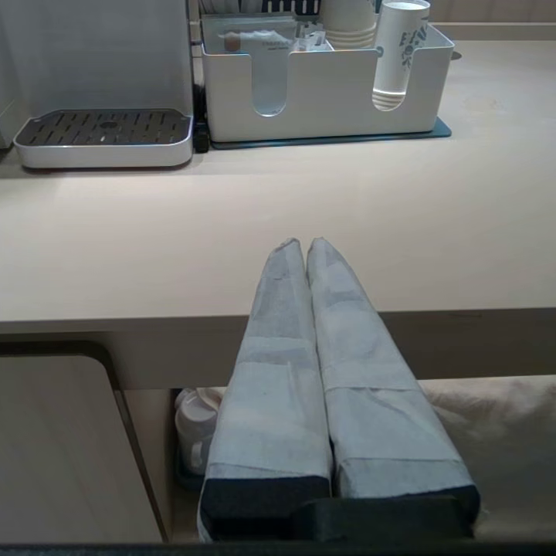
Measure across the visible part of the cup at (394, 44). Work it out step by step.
Real span ≈ 4.7 cm
Edge pixels: (374, 42), (417, 48)
Span in pixels = √((417 − 374)² + (48 − 42)²) = 43 px
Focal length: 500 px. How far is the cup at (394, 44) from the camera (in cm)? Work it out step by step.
Depth = focal length × real span ÷ span in pixels = 500 × 4.7 ÷ 43 = 54.7 cm
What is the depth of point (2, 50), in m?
0.531
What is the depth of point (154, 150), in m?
0.536
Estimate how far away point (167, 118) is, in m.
0.582
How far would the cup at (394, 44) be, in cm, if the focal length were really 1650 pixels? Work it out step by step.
Depth = focal length × real span ÷ span in pixels = 1650 × 4.7 ÷ 43 = 180.3 cm
